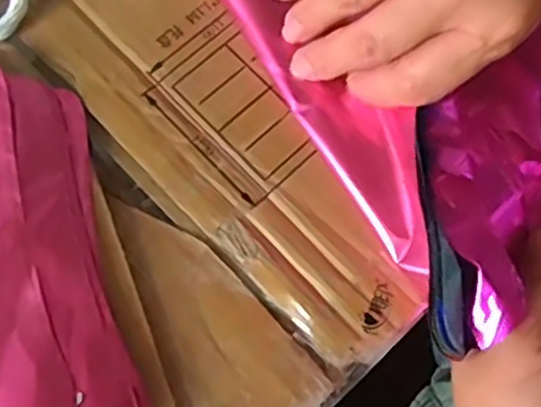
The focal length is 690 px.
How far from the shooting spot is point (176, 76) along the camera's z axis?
0.318 meters

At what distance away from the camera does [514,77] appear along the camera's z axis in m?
0.303

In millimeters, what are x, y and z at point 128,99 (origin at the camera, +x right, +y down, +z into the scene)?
(-64, -47, 314)

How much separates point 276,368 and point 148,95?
133 millimetres

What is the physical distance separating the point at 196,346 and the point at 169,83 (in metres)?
0.118

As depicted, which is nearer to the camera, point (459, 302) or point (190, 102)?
point (459, 302)

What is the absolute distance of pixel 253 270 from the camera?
0.293 m

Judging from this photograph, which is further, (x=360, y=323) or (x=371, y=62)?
(x=360, y=323)

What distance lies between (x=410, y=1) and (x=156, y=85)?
0.422 ft

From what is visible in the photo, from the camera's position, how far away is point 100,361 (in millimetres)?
274

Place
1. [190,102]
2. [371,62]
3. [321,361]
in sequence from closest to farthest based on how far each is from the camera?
[371,62] < [321,361] < [190,102]

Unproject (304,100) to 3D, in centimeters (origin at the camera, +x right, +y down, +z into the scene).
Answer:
(1.5, -4.5, 30.1)

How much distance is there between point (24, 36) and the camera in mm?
325

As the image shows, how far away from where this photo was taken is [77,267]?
0.287m

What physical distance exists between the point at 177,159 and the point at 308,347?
99mm

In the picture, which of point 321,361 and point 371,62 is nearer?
point 371,62

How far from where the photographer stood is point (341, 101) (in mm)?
300

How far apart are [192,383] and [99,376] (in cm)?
3.6

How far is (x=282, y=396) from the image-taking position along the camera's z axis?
28.0cm

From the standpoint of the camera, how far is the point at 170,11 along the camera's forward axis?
32.6 cm

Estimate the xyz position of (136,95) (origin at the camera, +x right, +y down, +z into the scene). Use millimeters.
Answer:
(-61, -49, 315)

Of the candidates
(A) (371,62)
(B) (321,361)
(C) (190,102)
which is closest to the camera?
(A) (371,62)
